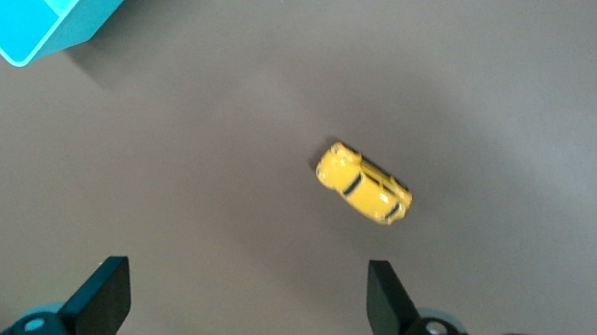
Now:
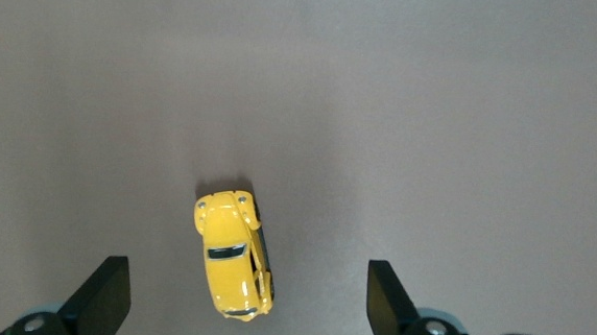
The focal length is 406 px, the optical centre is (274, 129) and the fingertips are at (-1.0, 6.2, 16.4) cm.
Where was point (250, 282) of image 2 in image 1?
[384, 191]
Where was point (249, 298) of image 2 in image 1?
[392, 200]
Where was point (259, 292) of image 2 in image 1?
[393, 192]
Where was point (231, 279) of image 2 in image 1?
[369, 196]
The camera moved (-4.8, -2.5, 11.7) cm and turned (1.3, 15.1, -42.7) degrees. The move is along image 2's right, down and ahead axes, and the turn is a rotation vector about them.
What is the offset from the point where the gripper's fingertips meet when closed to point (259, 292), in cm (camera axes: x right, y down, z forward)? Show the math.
Same point in image 1: (393, 192)
Lens distortion: small
Without the rotation = (393, 192) rotated by (-1.3, -15.1, 42.7) degrees = (217, 224)
Disparity in y = 224 - 292 = -68 px
Pixels from centre = 224 - 129 = 95 px
Depth = (focal length × move down - pixels from centre × move ahead) / disparity = (406 × (-2.5) - 95 × 11.7) / (-68) = (-1015 - 1111.5) / (-68) = -2126.5 / (-68) = 31.3 cm
Right of the camera = (x - centre x) × depth / focal length = (259 - 274) × 31.3 / 406 = -1.2 cm
Down from the camera = (y - centre y) × depth / focal length = (292 - 129) × 31.3 / 406 = 12.6 cm
From the fingertips = (right, down, depth) - fingertips = (-1.2, 12.6, 31.3) - (-1.0, 6.2, 16.4) = (-0.2, 6.4, 14.9) cm
Is that point where the fingertips would close? no
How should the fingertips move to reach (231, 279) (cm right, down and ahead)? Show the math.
Same point in image 1: (369, 196)
Lens distortion: small
Without the rotation = (369, 196) rotated by (-1.3, -15.1, 42.7) degrees = (197, 213)
Disparity in y = 213 - 279 = -66 px
Pixels from centre = 213 - 129 = 84 px
Depth = (focal length × move down - pixels from centre × move ahead) / disparity = (406 × (-2.5) - 84 × 11.7) / (-66) = (-1015 - 982.8) / (-66) = -1997.8 / (-66) = 30.3 cm
Right of the camera = (x - centre x) × depth / focal length = (231 - 274) × 30.3 / 406 = -3.2 cm
Down from the camera = (y - centre y) × depth / focal length = (279 - 129) × 30.3 / 406 = 11.2 cm
From the fingertips = (right, down, depth) - fingertips = (-3.2, 11.2, 30.3) - (-1.0, 6.2, 16.4) = (-2.2, 5.0, 13.9) cm
Is that point where the fingertips would close? no
